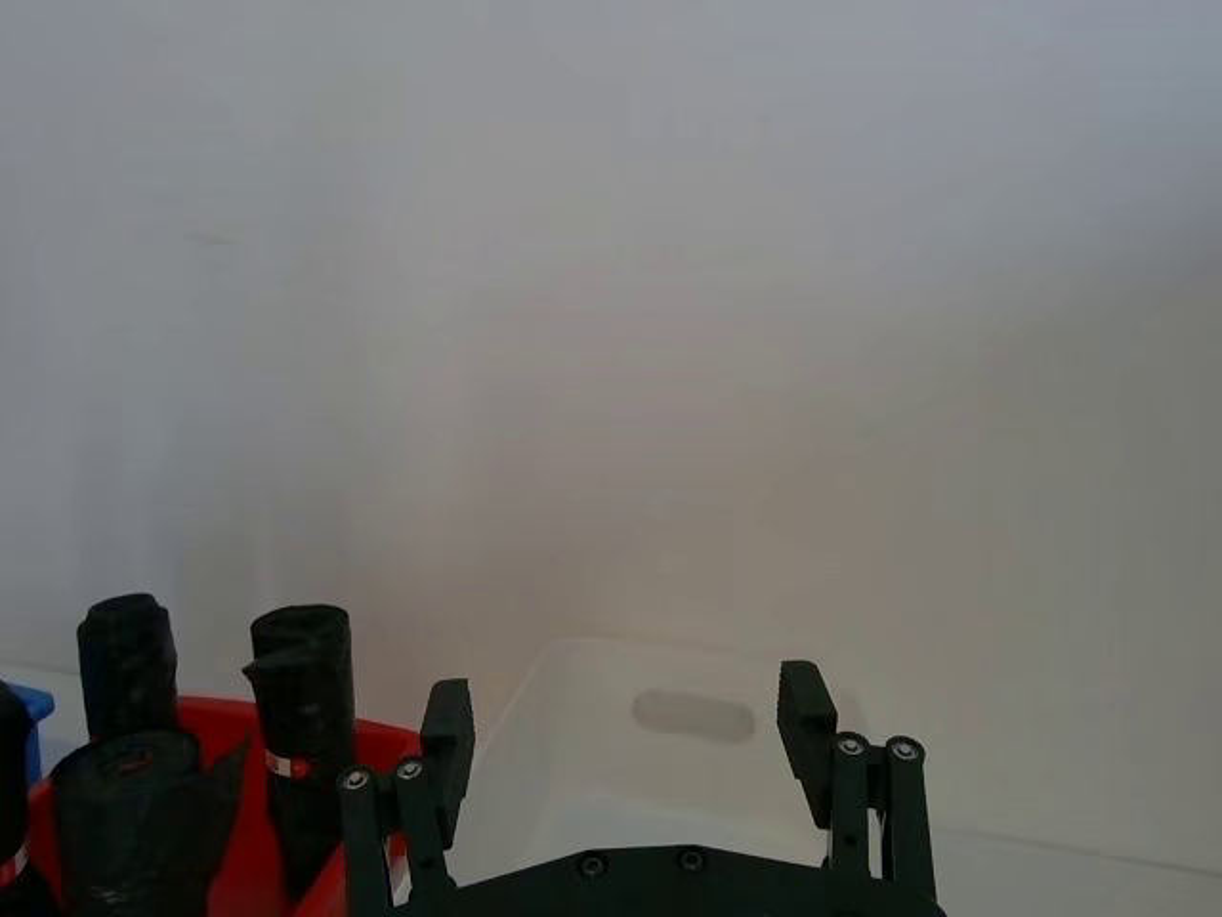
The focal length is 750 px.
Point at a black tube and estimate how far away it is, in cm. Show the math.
Location: (298, 673)
Endpoints: (270, 754), (354, 749)
Span in pixels = sqrt((354 - 270)^2 + (754 - 749)^2) = 84 px
Real span ≈ 4.1 cm
Distance from the camera = focal length * real span / span in pixels = 750 * 4.1 / 84 = 36.6 cm
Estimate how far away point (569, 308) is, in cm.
47.4
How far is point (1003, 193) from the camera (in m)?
0.414
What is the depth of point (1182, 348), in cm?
41.7
